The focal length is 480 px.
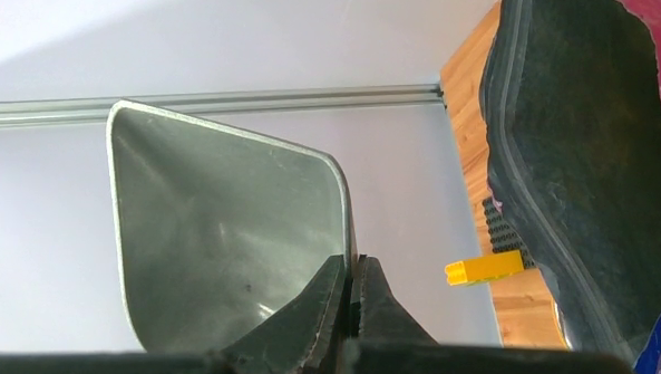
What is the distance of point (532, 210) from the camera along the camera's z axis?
215 mm

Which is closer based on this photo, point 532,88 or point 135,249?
point 135,249

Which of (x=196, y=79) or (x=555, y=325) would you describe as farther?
(x=196, y=79)

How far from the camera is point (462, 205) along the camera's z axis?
939mm

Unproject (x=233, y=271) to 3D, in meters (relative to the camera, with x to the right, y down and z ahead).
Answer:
(-0.036, 0.032, 0.184)

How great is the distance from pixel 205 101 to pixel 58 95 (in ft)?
0.765

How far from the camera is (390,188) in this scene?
92.2 cm

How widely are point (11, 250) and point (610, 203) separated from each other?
2.795 ft

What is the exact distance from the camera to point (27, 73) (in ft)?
2.485

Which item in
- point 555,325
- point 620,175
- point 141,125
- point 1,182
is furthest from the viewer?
point 1,182

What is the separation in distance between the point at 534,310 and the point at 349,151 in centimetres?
43.7

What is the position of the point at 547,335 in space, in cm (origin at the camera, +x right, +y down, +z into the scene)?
(32.2, 21.9, 67.5)

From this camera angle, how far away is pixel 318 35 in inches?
29.66

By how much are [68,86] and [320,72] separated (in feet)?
1.351

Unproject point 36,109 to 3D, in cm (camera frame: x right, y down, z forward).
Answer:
(-49.1, -12.8, 84.0)

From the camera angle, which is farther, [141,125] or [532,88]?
[532,88]

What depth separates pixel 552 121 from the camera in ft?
0.801

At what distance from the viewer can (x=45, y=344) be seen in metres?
0.756

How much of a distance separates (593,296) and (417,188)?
2.443ft

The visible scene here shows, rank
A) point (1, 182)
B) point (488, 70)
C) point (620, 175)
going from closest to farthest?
point (488, 70), point (620, 175), point (1, 182)

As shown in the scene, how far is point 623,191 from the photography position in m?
0.262

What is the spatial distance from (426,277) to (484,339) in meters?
0.161

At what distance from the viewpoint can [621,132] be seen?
0.282 m
